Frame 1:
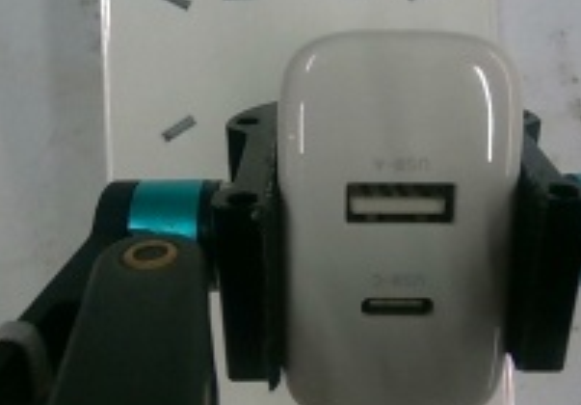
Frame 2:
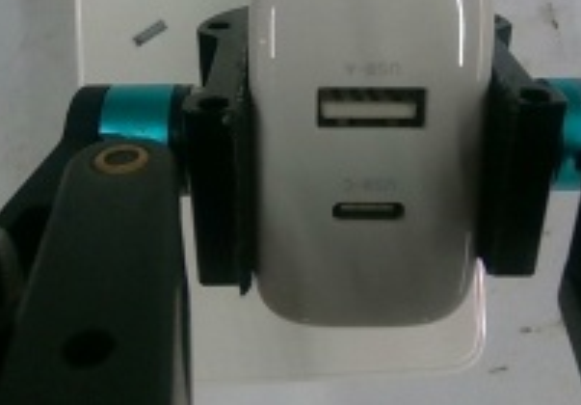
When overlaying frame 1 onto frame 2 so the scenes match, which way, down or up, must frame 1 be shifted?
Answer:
up
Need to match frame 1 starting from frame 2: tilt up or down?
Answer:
up
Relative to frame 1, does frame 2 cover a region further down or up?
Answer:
down
